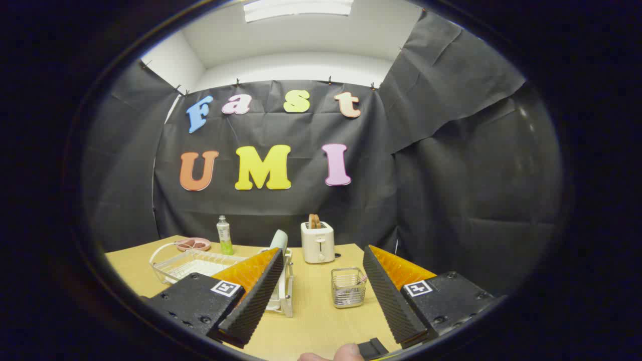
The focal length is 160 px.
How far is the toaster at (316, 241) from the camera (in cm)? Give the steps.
Physical size ≈ 12.2 cm
Edges: (302, 242), (334, 241)
Apparent size = √((334 - 302)² + (242 - 241)²) = 32 px
Distance from the camera = focal length × physical size / apparent size = 160 × 12.2 / 32 = 61.0 cm
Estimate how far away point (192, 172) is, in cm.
79.8
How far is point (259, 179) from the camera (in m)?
0.919
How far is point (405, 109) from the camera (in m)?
0.822
